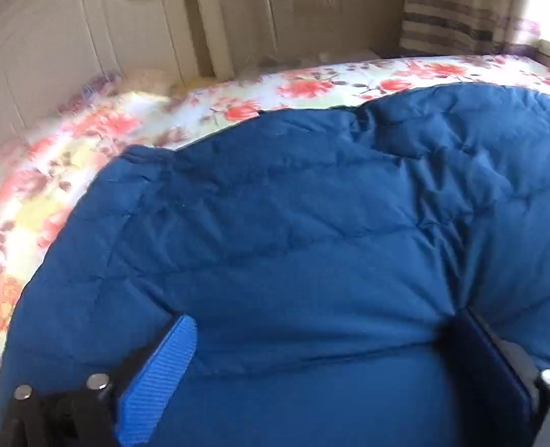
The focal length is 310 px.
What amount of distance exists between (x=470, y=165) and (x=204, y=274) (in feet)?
0.455

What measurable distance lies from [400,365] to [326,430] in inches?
1.37

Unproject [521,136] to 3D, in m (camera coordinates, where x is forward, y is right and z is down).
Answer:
(0.147, 0.153, -0.057)

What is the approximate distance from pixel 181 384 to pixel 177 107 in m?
0.433

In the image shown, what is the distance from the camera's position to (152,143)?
365 millimetres

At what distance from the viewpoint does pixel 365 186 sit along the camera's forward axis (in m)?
0.142

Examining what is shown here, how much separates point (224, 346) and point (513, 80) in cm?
53.2

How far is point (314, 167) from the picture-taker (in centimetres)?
16.3

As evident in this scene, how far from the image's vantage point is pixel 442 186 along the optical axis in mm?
131

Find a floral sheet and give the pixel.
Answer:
[46,178]

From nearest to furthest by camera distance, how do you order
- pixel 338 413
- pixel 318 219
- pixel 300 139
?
pixel 338 413 < pixel 318 219 < pixel 300 139

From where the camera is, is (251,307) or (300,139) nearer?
(251,307)

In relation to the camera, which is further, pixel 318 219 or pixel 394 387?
pixel 318 219

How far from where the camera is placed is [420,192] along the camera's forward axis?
13.3 centimetres

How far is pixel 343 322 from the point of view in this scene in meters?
0.105

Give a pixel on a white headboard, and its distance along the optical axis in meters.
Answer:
(86, 35), 0.891 meters

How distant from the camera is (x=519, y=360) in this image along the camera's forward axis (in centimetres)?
6.2

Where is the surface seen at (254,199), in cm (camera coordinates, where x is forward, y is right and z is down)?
(15.3, -1.0, -1.2)

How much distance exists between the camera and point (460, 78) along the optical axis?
364 millimetres
